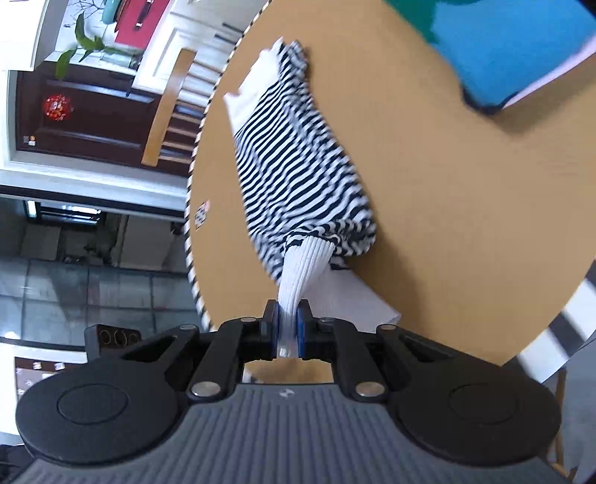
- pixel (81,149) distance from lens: 6 feet.
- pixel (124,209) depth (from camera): 8 feet.
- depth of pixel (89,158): 7 feet.
